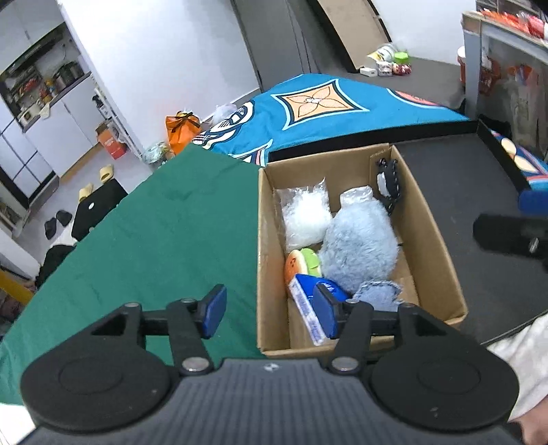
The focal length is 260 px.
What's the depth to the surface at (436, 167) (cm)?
32.5

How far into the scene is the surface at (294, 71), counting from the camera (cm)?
127.5

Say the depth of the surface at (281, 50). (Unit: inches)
47.5

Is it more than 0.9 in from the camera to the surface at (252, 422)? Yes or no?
Yes

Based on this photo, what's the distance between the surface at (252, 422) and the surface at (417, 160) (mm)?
410

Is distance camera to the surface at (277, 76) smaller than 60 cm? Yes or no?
No

